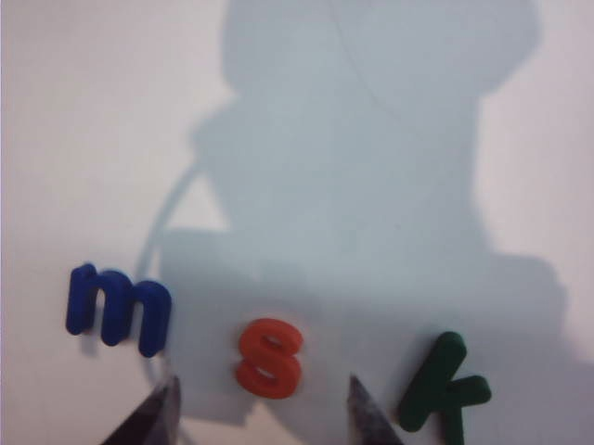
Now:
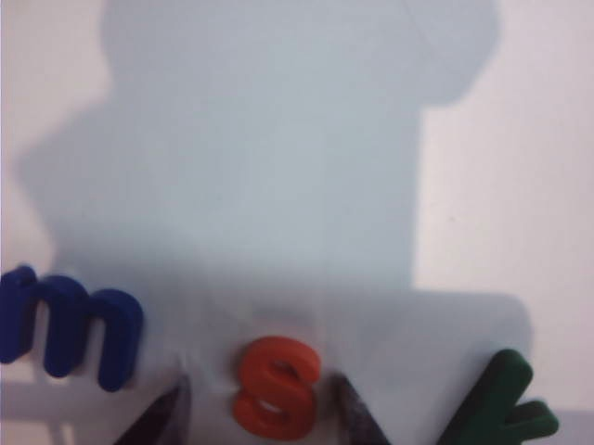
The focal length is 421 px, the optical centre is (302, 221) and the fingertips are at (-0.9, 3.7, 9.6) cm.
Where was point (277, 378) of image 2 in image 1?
[268, 350]
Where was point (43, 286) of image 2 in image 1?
[100, 278]
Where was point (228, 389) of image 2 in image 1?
[233, 359]
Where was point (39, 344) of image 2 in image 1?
[98, 322]
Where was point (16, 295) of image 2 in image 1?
[81, 285]
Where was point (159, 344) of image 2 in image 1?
[184, 323]
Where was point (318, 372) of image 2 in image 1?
[300, 345]
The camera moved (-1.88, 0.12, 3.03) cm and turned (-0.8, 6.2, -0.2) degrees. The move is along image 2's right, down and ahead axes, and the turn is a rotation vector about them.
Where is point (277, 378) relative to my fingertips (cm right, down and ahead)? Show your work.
In image 1: (268, 350)
Lens distortion: small
Corrected for the turn = (268, 350) rotated by (0.8, -6.2, 0.2) degrees = (221, 345)
Shift in x = 221 - 277 = -56 px
Pixels from centre = 221 - 302 = -81 px
Depth = (focal length · move right - pixels from centre · move ahead) / shift = (421 · (-1.88) - (-81) · 3.03) / (-56) = (-791.48 - (-245.43)) / (-56) = -546.05 / (-56) = 9.8 cm
Right of the camera = (x - centre x) · depth / focal length = (277 - 302) · 9.8 / 421 = -0.6 cm
Down from the camera = (y - centre y) · depth / focal length = (378 - 221) · 9.8 / 421 = 3.7 cm
From the fingertips = (right, down, depth) - fingertips = (-0.6, 3.7, 9.8) - (-0.9, 3.7, 9.6) = (0.3, 0.0, 0.2) cm
Would the fingertips close on that exact spot? yes
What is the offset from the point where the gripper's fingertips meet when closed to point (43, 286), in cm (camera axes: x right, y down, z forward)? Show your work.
In image 1: (100, 278)
Lens distortion: small
Corrected for the turn = (100, 278) rotated by (0.8, -6.2, 0.2) degrees = (41, 274)
Shift in y = 274 - 286 = -12 px
Pixels from centre = 274 - 221 = 53 px
Depth = (focal length · move down - pixels from centre · move ahead) / shift = (421 · 0.12 - 53 · 3.03) / (-12) = (50.52 - 160.59) / (-12) = -110.07 / (-12) = 9.2 cm
Right of the camera = (x - centre x) · depth / focal length = (43 - 302) · 9.2 / 421 = -5.7 cm
Down from the camera = (y - centre y) · depth / focal length = (286 - 221) · 9.2 / 421 = 1.4 cm
From the fingertips = (right, down, depth) - fingertips = (-5.7, 1.4, 9.2) - (-0.9, 3.7, 9.6) = (-4.8, -2.3, -0.4) cm
Would the fingertips close on that exact spot? no
